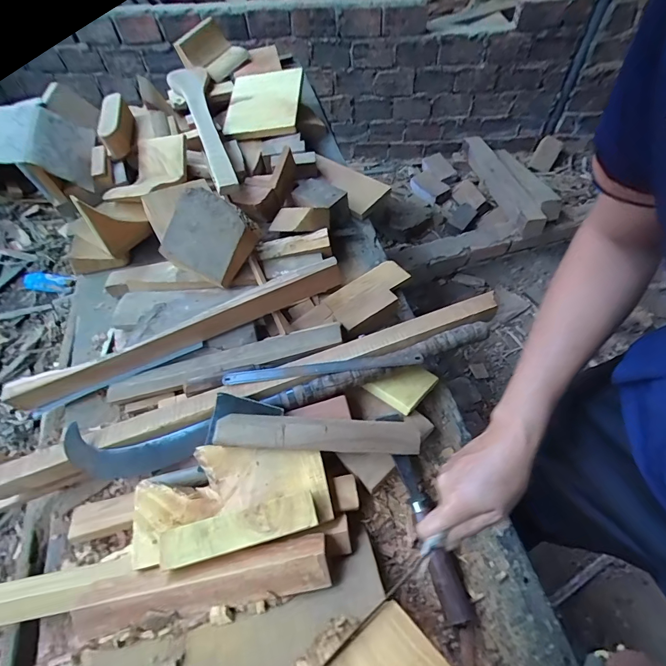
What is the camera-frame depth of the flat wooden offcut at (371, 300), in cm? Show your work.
Opposite edges: (333, 318), (407, 271)
Real size across the view ≈ 16.6 cm
Size in pixels = √((407 - 333)² + (318 - 271)²) = 88 px
Focal length ≈ 390 px
Distance = focal length · real size / size in pixels = 390 · 16.6 / 88 = 73.6 cm
